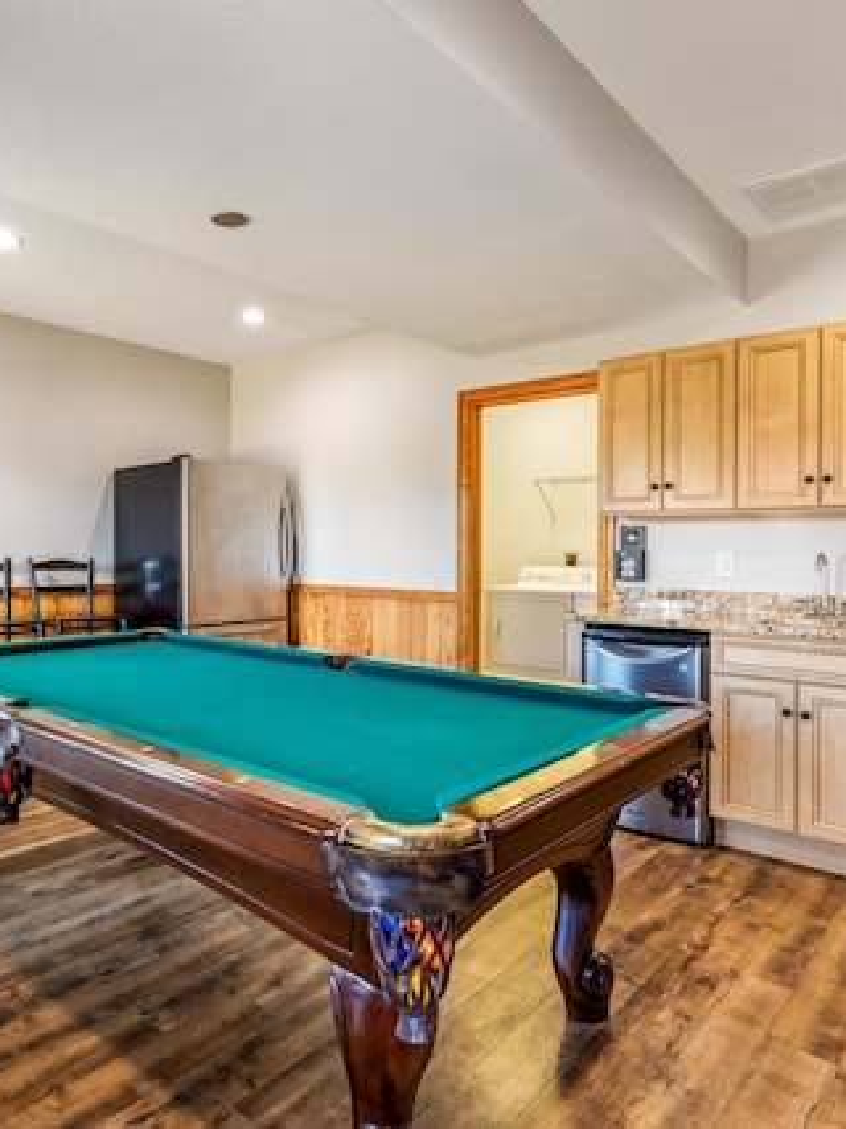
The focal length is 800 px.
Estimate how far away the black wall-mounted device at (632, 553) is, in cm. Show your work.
Edges: (630, 523), (630, 583)
True size: about 29.0 cm
Size in pixels = 583 - 523 = 60 px
Depth = focal length * true size / size in pixels = 800 * 29.0 / 60 = 386.7 cm
